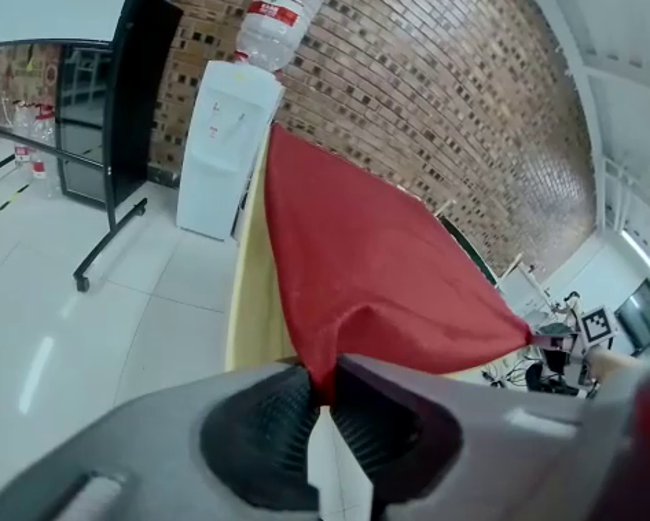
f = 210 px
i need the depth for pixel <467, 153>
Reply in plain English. Pixel <467, 153> sits 123.6 cm from the camera.
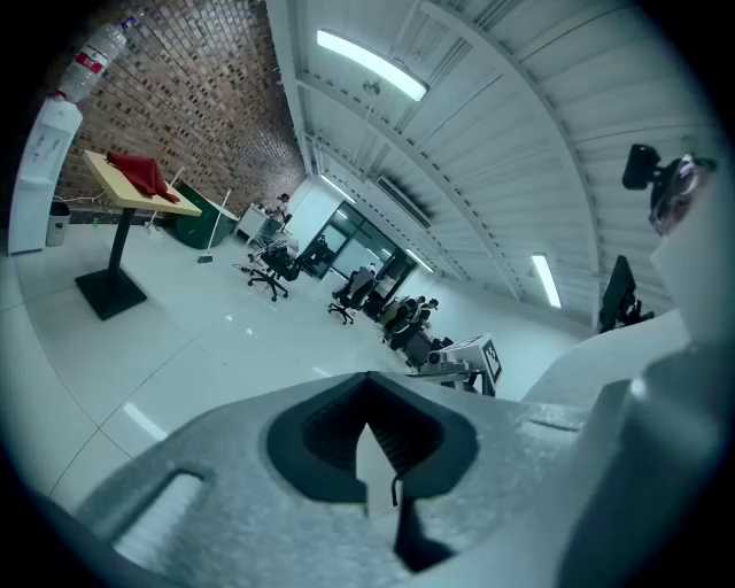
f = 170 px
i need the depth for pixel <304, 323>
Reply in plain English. Pixel <304, 323> sits 229.6 cm from the camera.
